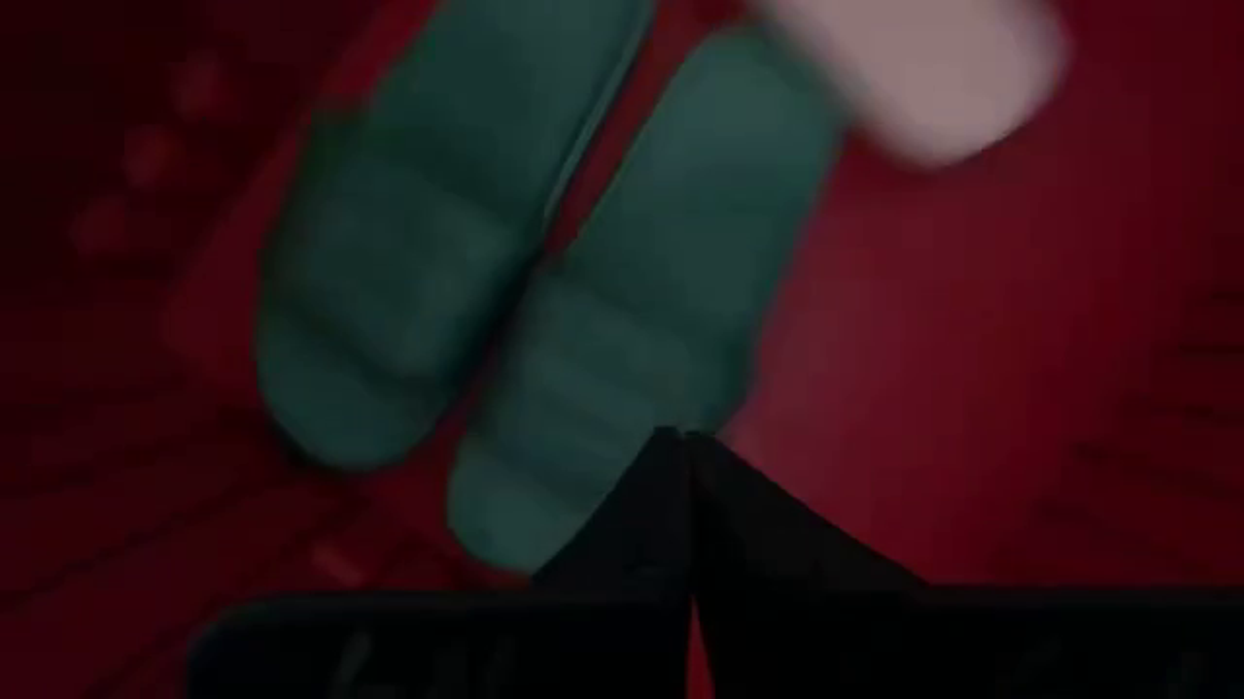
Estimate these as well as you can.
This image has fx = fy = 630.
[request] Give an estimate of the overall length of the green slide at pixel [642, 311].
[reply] 24.1 cm
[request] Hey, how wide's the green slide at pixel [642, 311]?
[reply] 9.1 cm
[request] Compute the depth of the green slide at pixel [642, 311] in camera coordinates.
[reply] 25.1 cm
